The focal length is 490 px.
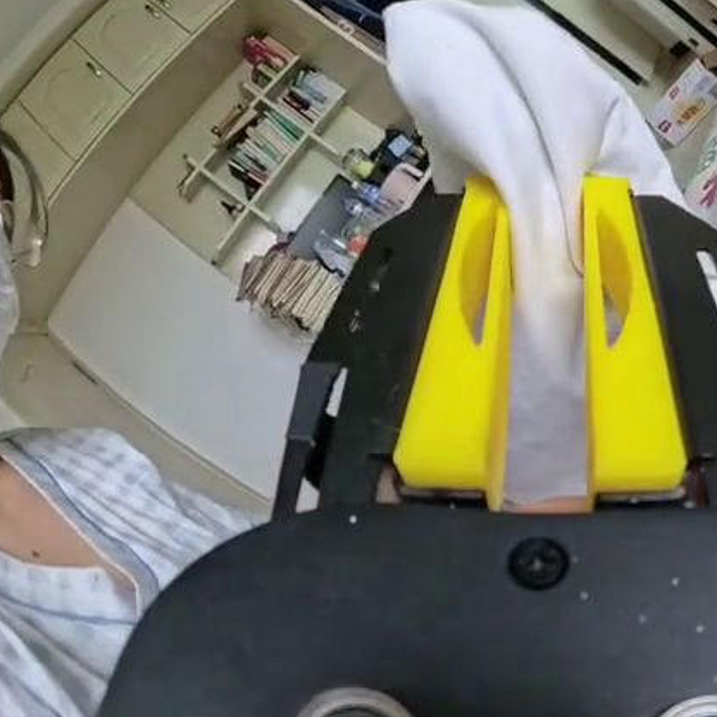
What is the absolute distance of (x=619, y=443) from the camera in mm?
62

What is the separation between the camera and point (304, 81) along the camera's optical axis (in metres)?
2.956

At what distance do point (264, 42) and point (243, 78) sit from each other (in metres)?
0.288

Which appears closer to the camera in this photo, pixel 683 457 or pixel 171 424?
pixel 683 457

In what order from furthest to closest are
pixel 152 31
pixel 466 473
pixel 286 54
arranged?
pixel 286 54 → pixel 152 31 → pixel 466 473

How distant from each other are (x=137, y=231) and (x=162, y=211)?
0.217 meters

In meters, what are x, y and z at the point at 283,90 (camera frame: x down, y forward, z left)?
(-1.695, 2.969, 0.599)

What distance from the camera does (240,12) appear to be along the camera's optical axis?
8.392ft

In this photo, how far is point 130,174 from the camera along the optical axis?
2932 mm

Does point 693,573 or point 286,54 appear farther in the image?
point 286,54

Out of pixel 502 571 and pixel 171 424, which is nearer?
pixel 502 571

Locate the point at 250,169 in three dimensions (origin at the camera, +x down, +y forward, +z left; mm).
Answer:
(-1123, 2987, 733)

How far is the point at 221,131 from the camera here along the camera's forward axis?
2.973 metres

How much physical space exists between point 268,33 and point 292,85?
1.331 feet

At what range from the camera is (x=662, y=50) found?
2388 mm

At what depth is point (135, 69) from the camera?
7.838 feet

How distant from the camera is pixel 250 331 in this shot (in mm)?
3119

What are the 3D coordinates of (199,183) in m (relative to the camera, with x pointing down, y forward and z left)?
(-1.041, 3.080, 1.094)

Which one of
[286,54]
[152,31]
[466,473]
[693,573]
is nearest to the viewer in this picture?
[693,573]

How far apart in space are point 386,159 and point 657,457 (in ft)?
10.102

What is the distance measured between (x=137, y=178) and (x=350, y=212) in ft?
4.843

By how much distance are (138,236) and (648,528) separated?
3441 millimetres

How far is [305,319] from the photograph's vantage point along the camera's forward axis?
2.582 m
